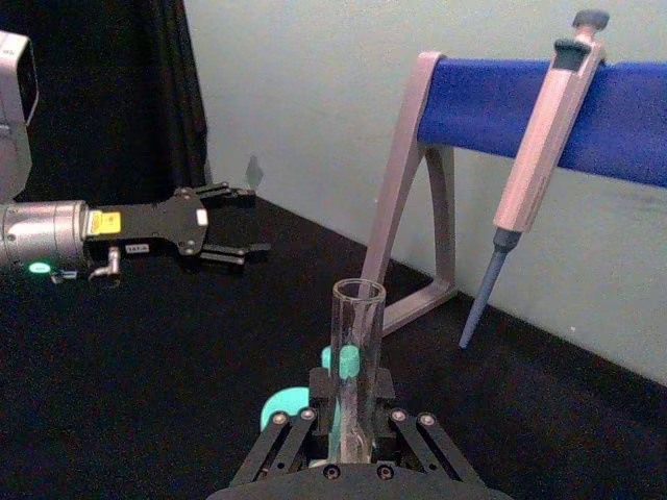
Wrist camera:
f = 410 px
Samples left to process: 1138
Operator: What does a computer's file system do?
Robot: It organizes how files are stored, named and found on a storage device.
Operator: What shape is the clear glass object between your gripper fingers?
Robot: A tall, narrow cylinder
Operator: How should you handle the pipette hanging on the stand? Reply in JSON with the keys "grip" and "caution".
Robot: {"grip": "hold it gently by the thick handle", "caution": "avoid bumping or bending the thin lower end"}
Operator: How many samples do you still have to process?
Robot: There are 1138 samples left to process.
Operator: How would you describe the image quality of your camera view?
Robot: The picture is fairly grainy, with the dark areas showing little detail.
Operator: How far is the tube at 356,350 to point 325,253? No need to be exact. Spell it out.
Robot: nineteen inches
